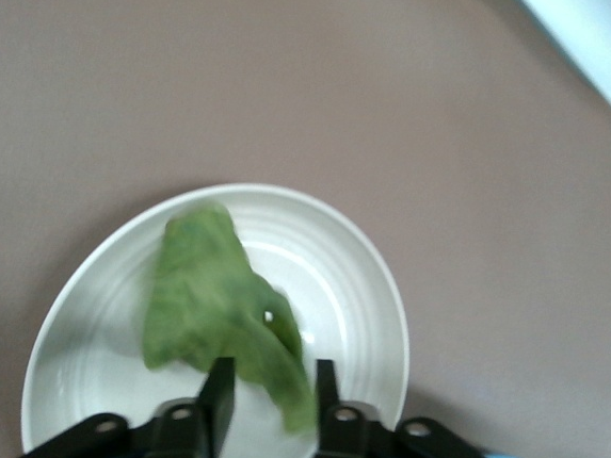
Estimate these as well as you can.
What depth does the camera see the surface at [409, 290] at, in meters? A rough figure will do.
0.28

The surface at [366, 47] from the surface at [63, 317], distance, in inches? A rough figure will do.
9

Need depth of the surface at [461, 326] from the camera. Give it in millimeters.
303

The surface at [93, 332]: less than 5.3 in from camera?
no

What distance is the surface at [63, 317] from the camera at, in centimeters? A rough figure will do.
17

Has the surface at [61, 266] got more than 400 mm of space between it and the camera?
no

